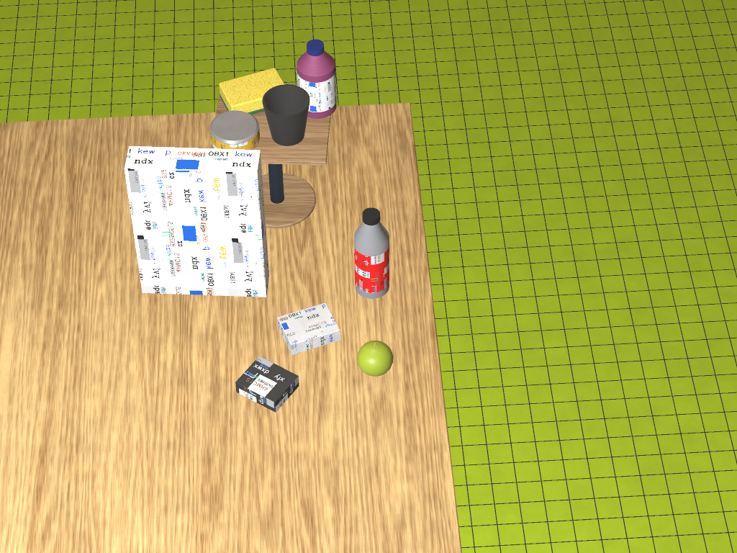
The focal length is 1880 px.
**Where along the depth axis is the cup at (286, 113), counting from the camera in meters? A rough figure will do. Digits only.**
3.3

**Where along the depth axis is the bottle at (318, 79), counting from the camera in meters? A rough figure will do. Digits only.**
3.2

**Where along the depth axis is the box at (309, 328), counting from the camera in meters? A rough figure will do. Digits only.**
3.2

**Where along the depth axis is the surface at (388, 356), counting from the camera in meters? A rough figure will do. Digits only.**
3.1

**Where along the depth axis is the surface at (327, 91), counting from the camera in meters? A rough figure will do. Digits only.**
3.3

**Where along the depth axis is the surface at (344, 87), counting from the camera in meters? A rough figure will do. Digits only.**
4.6

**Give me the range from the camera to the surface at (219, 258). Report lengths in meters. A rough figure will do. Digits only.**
3.2

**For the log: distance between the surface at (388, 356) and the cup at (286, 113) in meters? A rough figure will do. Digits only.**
0.5

